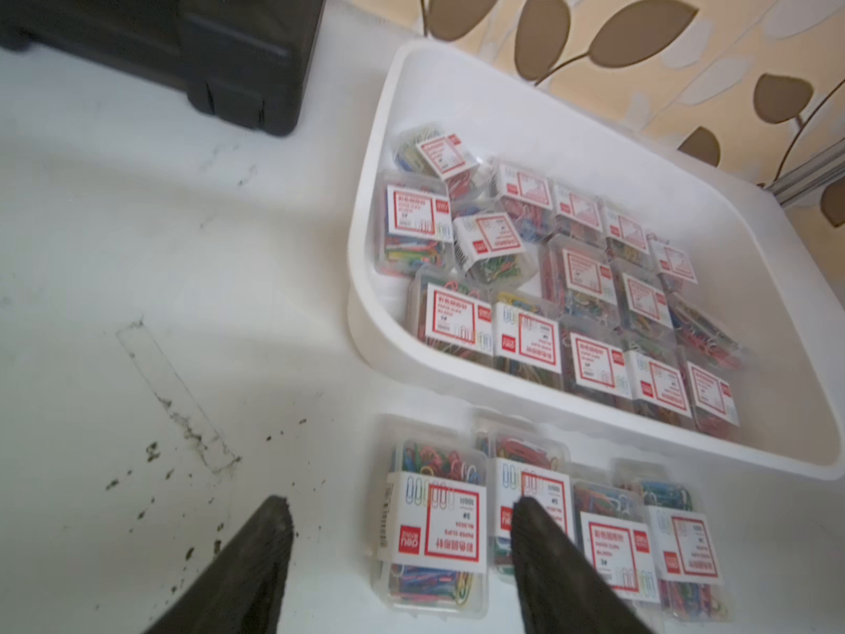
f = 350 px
fingertip-to-white storage box at pixel (x=719, y=216) lateral offset:
Right by 310 mm.
gripper-frame vertical shift to the white storage box at pixel (x=719, y=216):
Up by 14 mm.
jaw tips to the white storage box at pixel (x=719, y=216) forward along the tool axis:
286 mm.
